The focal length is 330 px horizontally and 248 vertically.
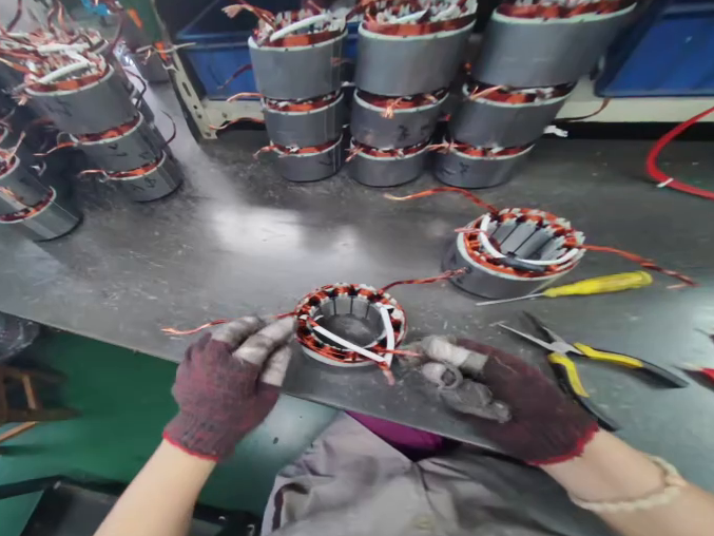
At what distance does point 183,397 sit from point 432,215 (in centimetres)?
46.1

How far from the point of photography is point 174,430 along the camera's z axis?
232 mm

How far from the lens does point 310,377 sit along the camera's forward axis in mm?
380

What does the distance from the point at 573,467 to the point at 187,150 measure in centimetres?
82.3

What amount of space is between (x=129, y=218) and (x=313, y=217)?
0.337 metres

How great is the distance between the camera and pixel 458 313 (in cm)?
44.2

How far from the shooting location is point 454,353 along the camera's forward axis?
0.964 feet

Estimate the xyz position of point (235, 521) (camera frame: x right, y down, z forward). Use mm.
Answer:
(-297, 847, 709)

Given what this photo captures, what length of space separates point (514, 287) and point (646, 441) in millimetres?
225

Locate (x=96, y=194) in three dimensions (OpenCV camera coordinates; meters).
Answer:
(-0.515, -0.199, 0.575)

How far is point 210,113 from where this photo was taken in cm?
63.2

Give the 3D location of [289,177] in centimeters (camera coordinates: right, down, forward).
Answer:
(-12.1, -20.6, 58.0)

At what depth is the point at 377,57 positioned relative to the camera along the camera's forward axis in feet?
1.341

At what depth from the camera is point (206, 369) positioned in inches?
9.08

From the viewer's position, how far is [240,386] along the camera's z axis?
0.751 feet

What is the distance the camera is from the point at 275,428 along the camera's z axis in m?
0.956
